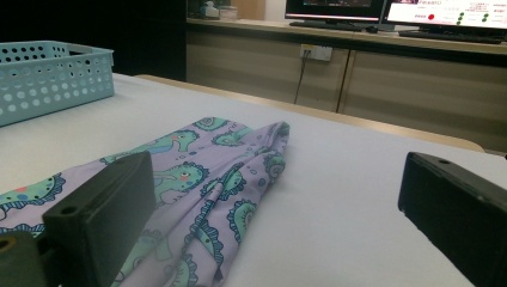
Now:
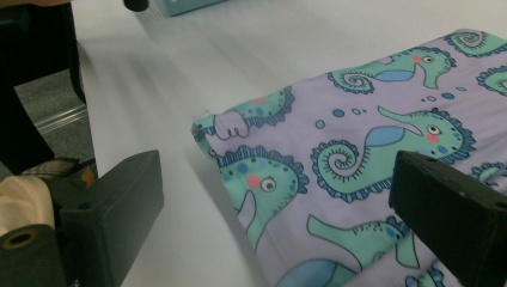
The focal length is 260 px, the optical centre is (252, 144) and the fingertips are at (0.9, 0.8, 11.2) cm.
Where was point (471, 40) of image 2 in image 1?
[207, 122]
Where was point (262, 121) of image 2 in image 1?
[24, 203]
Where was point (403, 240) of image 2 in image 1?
[158, 243]
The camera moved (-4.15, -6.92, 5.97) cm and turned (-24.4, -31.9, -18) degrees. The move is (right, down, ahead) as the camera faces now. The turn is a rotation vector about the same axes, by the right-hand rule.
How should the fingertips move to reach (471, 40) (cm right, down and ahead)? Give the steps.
In image 1: (207, 122)
Lens distortion: small
Corrected for the turn = (207, 122) rotated by (24.4, 31.9, 18) degrees = (395, 0)
Shift in x = 395 - 471 = -76 px
Pixels from centre = 395 - 252 = 143 px
Depth = (focal length * move right - pixels from centre * move ahead) / shift = (260 * (-4.15) - 143 * 5.97) / (-76) = (-1079 - 853.71) / (-76) = -1932.71 / (-76) = 25.4 cm
Right of the camera: about 21.6 cm
Down from the camera: about -10.3 cm
Offset = (right, down, depth) - fingertips = (21.6, -10.3, 25.4) - (0.9, 0.8, 11.2) = (20.7, -11.1, 14.2) cm
Between the fingers? no
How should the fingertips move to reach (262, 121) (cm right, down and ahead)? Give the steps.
In image 1: (24, 203)
Lens distortion: small
Corrected for the turn = (24, 203) rotated by (24.4, 31.9, 18) degrees = (215, 50)
Shift in y = 50 - 121 = -71 px
Pixels from centre = 50 - 144 = -94 px
Depth = (focal length * move down - pixels from centre * move ahead) / shift = (260 * (-6.92) - (-94) * 5.97) / (-71) = (-1799.2 - (-561.18)) / (-71) = -1238.02 / (-71) = 17.4 cm
Right of the camera = (x - centre x) * depth / focal length = (262 - 252) * 17.4 / 260 = 0.7 cm
Down from the camera = (y - centre y) * depth / focal length = (121 - 144) * 17.4 / 260 = -1.5 cm
Offset = (right, down, depth) - fingertips = (0.7, -1.5, 17.4) - (0.9, 0.8, 11.2) = (-0.2, -2.3, 6.2) cm
Between the fingers? no
